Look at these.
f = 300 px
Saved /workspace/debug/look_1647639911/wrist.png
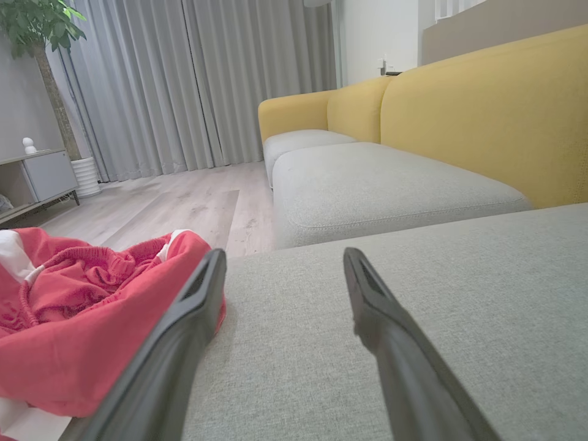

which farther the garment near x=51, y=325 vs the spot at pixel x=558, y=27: the spot at pixel x=558, y=27
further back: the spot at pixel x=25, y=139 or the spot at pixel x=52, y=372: the spot at pixel x=25, y=139
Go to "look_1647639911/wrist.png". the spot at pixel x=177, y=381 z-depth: 64 mm
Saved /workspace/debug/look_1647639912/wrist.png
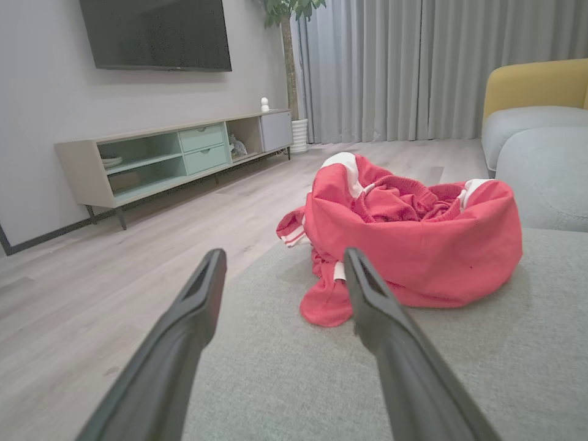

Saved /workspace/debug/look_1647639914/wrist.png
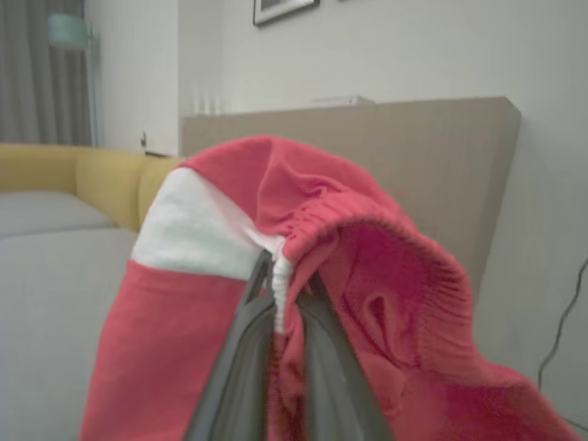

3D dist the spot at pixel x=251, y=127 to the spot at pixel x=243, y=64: 562 mm
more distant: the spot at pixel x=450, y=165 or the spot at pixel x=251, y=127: the spot at pixel x=251, y=127
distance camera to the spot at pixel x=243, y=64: 1609 mm
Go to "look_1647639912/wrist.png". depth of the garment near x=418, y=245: 236 mm
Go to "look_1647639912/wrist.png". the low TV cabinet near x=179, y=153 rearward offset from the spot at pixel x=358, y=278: 1859 mm
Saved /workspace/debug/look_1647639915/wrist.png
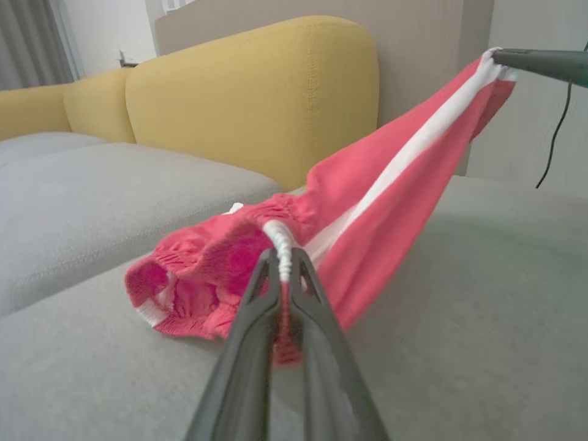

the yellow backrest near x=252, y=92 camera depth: 776 mm
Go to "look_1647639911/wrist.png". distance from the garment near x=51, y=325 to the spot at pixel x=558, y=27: 1416 mm
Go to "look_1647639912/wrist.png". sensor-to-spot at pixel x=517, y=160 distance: 1012 mm
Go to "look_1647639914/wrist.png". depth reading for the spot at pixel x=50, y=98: 2662 mm
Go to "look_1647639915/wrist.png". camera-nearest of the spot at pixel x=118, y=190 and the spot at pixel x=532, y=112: the spot at pixel x=118, y=190
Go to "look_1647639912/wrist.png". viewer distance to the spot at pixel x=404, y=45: 3276 mm
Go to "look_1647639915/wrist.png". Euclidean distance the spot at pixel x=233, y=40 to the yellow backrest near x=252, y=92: 188 mm
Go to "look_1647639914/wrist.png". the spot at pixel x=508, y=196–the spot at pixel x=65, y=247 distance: 1418 mm
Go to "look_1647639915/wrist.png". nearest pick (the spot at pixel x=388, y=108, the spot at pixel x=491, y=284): the spot at pixel x=491, y=284
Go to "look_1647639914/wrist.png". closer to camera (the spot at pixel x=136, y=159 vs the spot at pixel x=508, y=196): the spot at pixel x=508, y=196
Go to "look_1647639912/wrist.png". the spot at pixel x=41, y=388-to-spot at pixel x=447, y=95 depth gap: 2578 mm
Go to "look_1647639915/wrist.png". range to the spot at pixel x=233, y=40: 832 mm
